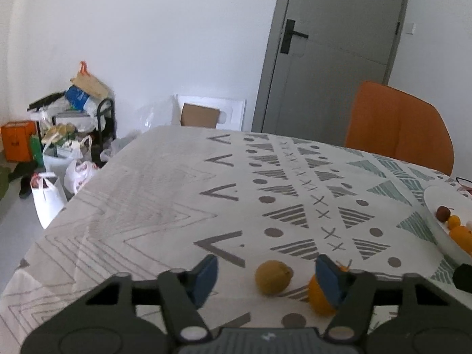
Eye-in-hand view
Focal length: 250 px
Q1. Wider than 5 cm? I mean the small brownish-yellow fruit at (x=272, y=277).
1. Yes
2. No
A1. 2

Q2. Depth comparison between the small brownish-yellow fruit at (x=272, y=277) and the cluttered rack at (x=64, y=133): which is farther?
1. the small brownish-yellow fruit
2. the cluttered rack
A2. 2

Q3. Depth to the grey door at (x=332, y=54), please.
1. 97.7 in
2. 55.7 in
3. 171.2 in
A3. 2

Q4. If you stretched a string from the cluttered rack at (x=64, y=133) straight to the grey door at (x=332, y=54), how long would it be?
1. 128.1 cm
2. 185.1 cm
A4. 2

